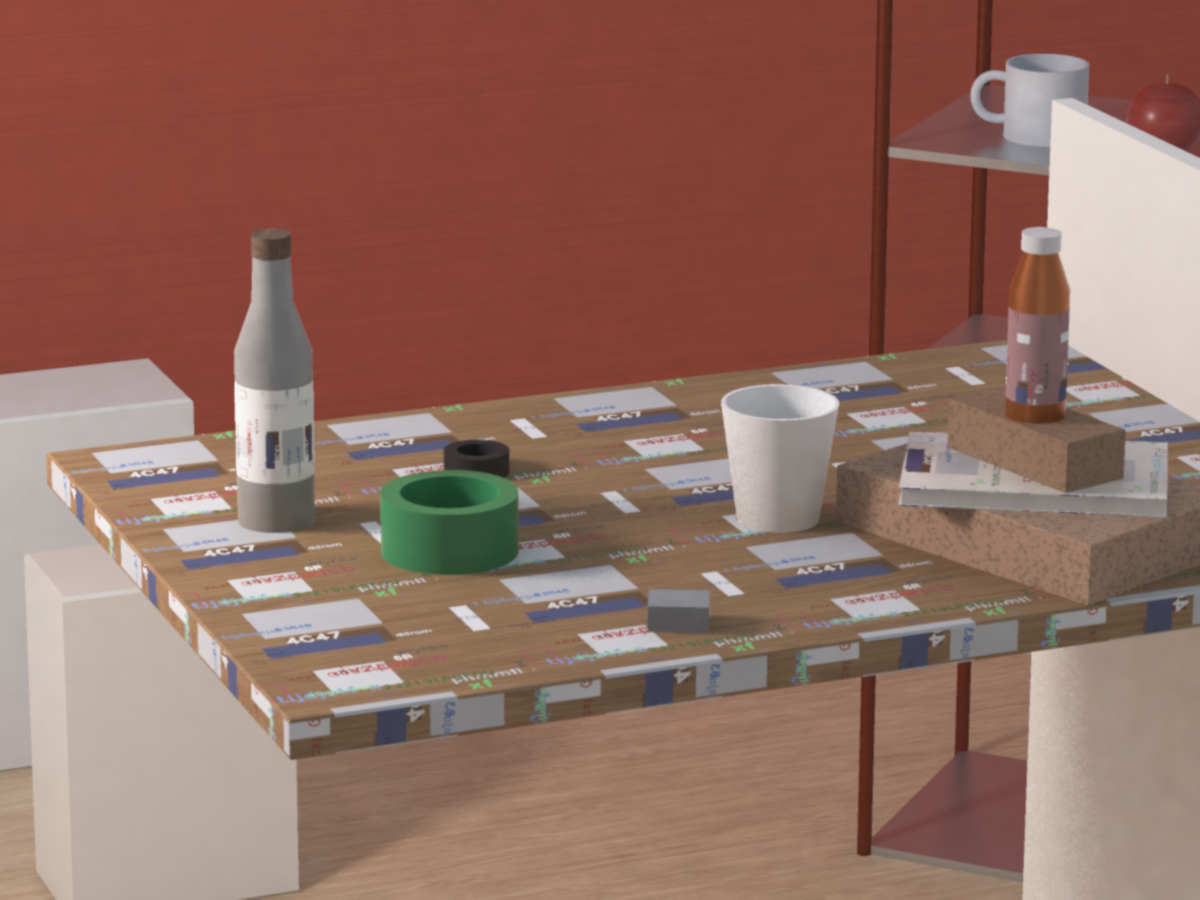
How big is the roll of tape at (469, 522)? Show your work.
Actual size ≈ 10.3 cm
Endpoints: (381, 522), (518, 522)
Size in the image = 518 - 381 = 137 px
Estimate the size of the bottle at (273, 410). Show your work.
Actual size ≈ 23.6 cm
Endpoints: (270, 229), (276, 532)
Size in the image = √((276 - 270)² + (532 - 229)²) = 303 px
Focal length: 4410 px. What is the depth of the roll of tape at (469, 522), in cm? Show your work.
Depth = focal length · actual size / size in the image = 4410 · 10.3 / 137 = 331.6 cm
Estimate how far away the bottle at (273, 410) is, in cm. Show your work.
Depth = focal length · actual size / size in the image = 4410 · 23.6 / 303 = 343.5 cm
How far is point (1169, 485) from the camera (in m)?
3.371
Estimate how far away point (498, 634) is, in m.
3.195
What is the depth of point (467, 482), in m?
3.384
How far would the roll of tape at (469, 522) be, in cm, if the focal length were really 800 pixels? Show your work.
Depth = focal length · actual size / size in the image = 800 · 10.3 / 137 = 60.1 cm
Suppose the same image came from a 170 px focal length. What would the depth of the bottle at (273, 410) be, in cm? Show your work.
Depth = focal length · actual size / size in the image = 170 · 23.6 / 303 = 13.2 cm
